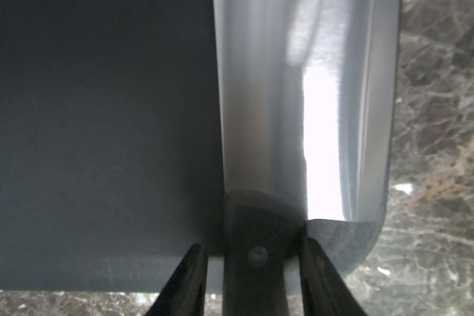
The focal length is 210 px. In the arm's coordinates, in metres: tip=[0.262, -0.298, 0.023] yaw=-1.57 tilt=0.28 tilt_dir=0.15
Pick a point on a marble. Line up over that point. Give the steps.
Marble: at (461, 263)
Going straight down, the gripper lands at: (249, 238)
Error right in the image ≈ 0.101 m
Error up in the image ≈ -0.010 m
Image right, in the arm's axes = (cos(yaw), sin(yaw)) = (cos(-1.57), sin(-1.57)) = (0.001, -1.000)
Image up, in the arm's axes = (-sin(yaw), cos(yaw)) = (1.000, 0.001)
Move = error right · image right + error up · image up = 0.101 · (0.001, -1.000) + (-0.010) · (1.000, 0.001) = (-0.010, -0.101) m
Target = tip + move = (0.262, -0.298) + (-0.010, -0.101) = (0.252, -0.399) m
Distance to move = √((-0.010)² + (-0.101)²) = 0.101 m
Lined up before moving (within 0.02 m)? 0.101 ≥ 0.02, so no
